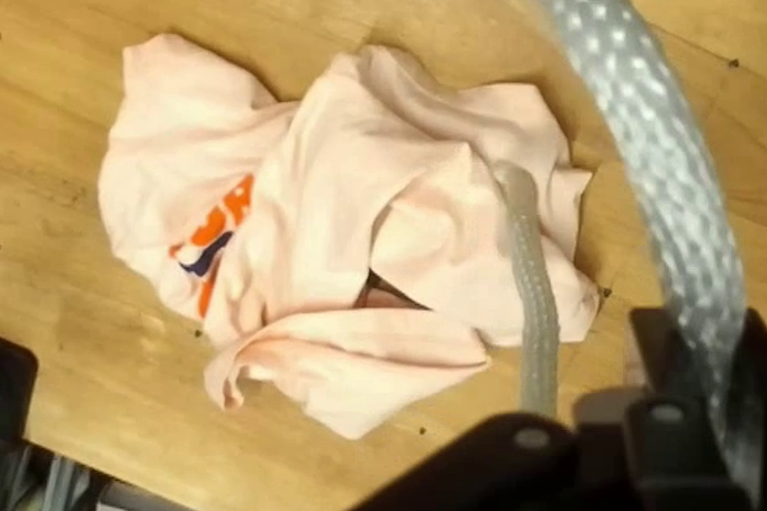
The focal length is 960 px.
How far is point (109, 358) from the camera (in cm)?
64.5
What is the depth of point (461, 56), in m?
0.52
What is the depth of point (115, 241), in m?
0.57
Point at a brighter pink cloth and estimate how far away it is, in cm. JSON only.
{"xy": [342, 181], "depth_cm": 50.6}
